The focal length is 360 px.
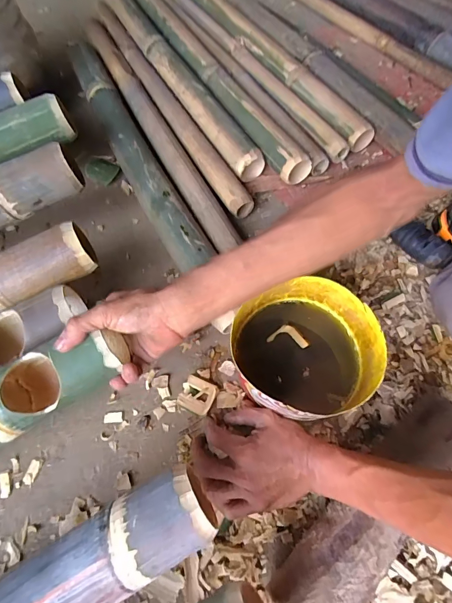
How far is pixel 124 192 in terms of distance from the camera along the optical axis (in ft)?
1.920

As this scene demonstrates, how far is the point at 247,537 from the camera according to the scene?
0.390m

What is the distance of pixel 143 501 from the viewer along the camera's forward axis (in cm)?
29.7

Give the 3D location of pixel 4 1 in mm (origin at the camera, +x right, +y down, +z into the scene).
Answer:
(-314, -426, 492)

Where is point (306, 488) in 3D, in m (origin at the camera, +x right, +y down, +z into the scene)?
(0.083, 0.191, 0.387)

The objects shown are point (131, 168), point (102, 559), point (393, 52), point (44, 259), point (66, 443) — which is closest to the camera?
point (102, 559)

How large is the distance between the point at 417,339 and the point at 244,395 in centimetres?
24.1

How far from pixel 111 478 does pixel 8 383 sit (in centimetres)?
15.3

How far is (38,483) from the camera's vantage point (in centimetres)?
41.8

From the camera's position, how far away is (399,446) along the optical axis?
1.209 ft

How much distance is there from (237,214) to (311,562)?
416 millimetres

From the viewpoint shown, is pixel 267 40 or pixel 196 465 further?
pixel 267 40

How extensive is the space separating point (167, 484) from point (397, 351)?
33.2cm

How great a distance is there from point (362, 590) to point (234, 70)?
0.745m

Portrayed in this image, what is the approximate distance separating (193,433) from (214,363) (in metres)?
0.087

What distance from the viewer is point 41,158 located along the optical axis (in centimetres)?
40.8

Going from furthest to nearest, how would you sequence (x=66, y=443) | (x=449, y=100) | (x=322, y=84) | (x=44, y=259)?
1. (x=322, y=84)
2. (x=66, y=443)
3. (x=44, y=259)
4. (x=449, y=100)

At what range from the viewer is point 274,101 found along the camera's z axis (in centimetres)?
59.5

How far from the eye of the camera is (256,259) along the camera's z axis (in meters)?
0.334

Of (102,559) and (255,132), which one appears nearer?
(102,559)

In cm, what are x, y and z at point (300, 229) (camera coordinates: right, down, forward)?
(6.9, -6.8, 33.0)

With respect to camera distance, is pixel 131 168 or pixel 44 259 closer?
pixel 44 259

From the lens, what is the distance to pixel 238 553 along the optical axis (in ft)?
1.257
